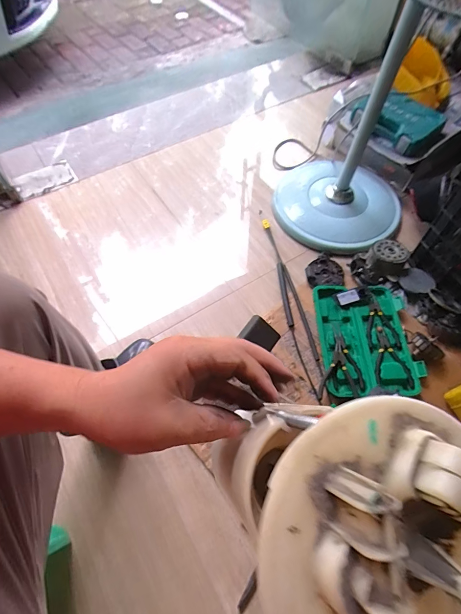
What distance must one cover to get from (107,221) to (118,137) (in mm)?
365

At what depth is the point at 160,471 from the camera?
2.315 ft

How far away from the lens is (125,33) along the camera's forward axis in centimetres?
217.9

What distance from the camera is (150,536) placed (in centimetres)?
65.5

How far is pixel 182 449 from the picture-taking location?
0.719m

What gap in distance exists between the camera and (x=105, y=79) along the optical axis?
175.5 cm

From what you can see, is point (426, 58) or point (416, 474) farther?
point (426, 58)

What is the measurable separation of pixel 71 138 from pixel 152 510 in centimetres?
122.7

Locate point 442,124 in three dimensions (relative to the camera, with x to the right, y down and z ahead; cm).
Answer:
(69.9, -60.1, 110.0)

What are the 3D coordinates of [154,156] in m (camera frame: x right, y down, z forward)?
(-0.290, -0.573, 1.272)

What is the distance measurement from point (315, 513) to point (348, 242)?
3.252 feet

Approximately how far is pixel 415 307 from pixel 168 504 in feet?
2.561

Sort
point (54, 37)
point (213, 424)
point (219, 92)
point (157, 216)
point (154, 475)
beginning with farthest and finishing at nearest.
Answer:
1. point (54, 37)
2. point (219, 92)
3. point (157, 216)
4. point (154, 475)
5. point (213, 424)

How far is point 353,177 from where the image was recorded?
1061mm

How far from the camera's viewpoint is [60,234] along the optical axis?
1053 mm

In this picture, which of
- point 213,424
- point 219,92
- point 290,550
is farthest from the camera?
point 219,92

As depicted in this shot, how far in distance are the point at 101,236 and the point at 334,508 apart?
1.098 meters

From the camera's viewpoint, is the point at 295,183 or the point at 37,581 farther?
the point at 295,183

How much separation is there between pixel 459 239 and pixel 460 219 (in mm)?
52

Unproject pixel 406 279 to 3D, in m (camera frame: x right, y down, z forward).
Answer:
(0.493, -0.076, 0.933)

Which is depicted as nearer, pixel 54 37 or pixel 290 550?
pixel 290 550

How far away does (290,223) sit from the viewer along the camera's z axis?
1.074 metres

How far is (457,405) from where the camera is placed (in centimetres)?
71.8
